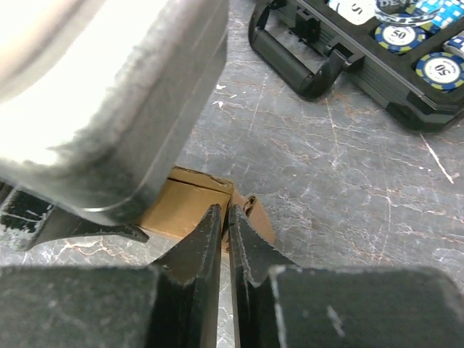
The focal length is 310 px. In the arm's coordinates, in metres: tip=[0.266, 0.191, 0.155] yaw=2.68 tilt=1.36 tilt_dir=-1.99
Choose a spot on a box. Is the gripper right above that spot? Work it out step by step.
Box: pixel (186, 199)
Going straight down, the gripper lands at: (254, 267)
Gap right in the image ~ -0.022 m
Gap up in the image ~ 0.010 m
Image right, in the arm's axes = (cos(yaw), sin(yaw)) = (cos(2.68), sin(2.68)) = (-0.895, 0.445)
Image up, in the arm's axes = (-sin(yaw), cos(yaw)) = (-0.445, -0.895)
Move = gap right * image right + gap up * image up = -0.022 * (-0.895, 0.445) + 0.010 * (-0.445, -0.895) = (0.015, -0.019) m
Target = tip + move = (0.266, 0.191) + (0.015, -0.019) = (0.281, 0.172) m
Distance to move = sqrt(0.015**2 + (-0.019)**2) = 0.024 m
Lined up (within 0.02 m)? 0.024 >= 0.02, so no
